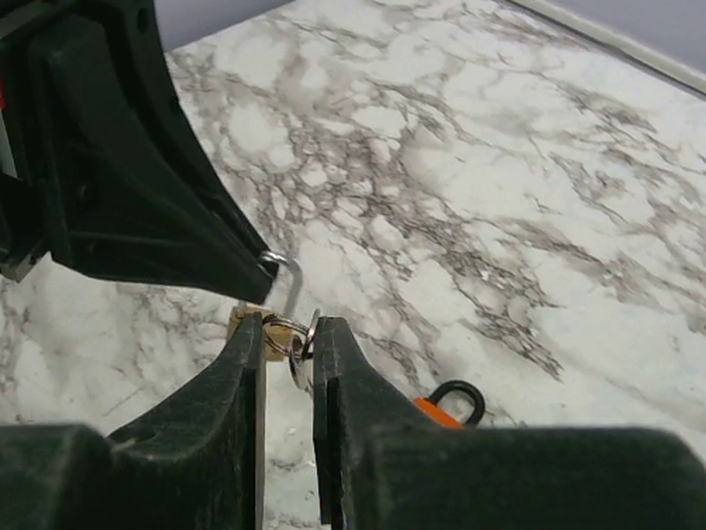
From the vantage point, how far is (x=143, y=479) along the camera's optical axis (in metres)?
0.031

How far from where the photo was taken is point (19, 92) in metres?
0.151

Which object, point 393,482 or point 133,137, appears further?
point 133,137

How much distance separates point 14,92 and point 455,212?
352 mm

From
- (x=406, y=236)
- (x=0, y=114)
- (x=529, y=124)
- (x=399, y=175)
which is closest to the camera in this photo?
(x=0, y=114)

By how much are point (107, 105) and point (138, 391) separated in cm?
24.7

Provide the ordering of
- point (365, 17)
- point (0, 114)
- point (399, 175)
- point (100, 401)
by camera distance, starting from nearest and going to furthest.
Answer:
point (0, 114)
point (100, 401)
point (399, 175)
point (365, 17)

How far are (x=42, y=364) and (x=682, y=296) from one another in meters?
0.450

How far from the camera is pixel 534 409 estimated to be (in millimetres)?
347

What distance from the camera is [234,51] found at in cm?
62.6

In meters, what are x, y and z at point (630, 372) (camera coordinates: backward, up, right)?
(-0.361, -0.068, 0.176)

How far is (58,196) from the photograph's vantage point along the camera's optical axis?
7.30 inches

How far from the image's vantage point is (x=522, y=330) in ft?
1.257

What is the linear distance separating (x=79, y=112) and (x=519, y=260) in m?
0.335

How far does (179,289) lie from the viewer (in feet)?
1.364

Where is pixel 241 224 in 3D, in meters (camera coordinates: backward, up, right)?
(-0.219, 0.016, -0.045)

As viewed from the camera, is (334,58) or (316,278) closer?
(316,278)

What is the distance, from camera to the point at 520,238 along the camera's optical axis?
1.422ft

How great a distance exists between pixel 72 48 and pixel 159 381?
26.3 centimetres

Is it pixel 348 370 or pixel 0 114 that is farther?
pixel 0 114

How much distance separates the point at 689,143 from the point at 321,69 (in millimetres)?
356

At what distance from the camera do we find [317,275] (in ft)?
1.376

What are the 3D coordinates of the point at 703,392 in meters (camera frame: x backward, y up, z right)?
(-0.351, -0.078, 0.215)
